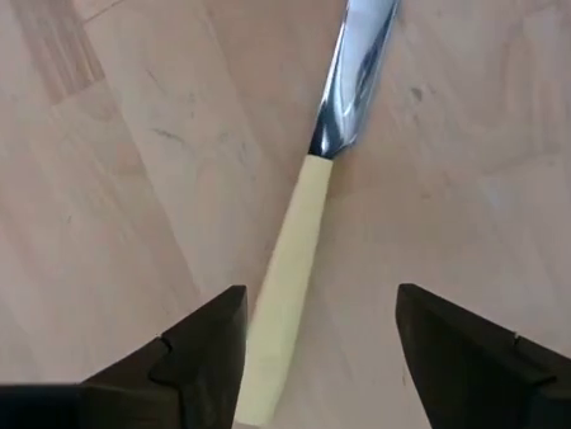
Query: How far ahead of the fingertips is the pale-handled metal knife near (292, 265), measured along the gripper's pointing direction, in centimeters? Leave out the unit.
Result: 3.4
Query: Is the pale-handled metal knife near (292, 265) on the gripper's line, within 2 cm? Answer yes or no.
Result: yes
